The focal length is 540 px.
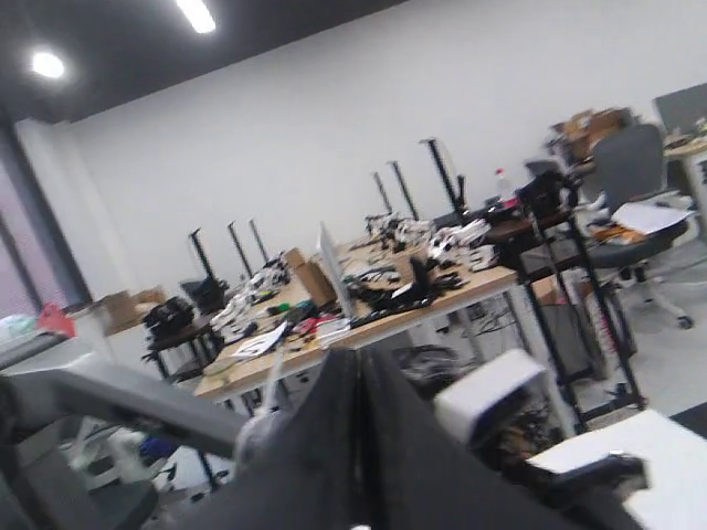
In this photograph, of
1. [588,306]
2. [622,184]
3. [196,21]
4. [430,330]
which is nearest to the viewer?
[588,306]

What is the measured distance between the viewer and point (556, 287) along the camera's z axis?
2.518 metres

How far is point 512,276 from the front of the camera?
1859 millimetres

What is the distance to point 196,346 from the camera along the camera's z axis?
9.162 feet

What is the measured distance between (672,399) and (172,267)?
4.265 m

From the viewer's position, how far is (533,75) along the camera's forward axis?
476.1cm

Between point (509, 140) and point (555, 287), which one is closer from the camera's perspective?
point (555, 287)

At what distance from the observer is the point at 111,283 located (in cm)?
500.4

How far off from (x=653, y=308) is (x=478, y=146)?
2292 mm

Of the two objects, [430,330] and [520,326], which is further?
[430,330]

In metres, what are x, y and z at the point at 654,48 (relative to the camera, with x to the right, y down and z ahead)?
(2.520, -1.605, 4.569)

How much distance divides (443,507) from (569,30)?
5.291 metres

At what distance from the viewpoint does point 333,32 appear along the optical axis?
4.934 m

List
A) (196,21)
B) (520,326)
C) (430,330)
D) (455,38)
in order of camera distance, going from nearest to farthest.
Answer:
(520,326) → (430,330) → (196,21) → (455,38)

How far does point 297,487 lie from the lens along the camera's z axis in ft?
0.222

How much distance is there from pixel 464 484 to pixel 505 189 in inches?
90.67

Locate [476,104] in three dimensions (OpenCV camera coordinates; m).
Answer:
(1.089, -1.203, 4.831)

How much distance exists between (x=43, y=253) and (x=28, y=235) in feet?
0.622

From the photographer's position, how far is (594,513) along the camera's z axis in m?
0.275

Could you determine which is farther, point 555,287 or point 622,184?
point 622,184

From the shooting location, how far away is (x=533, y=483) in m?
0.292

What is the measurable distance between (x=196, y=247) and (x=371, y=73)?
2.907 m

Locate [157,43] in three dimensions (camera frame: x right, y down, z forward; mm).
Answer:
(-1740, -1723, 4792)
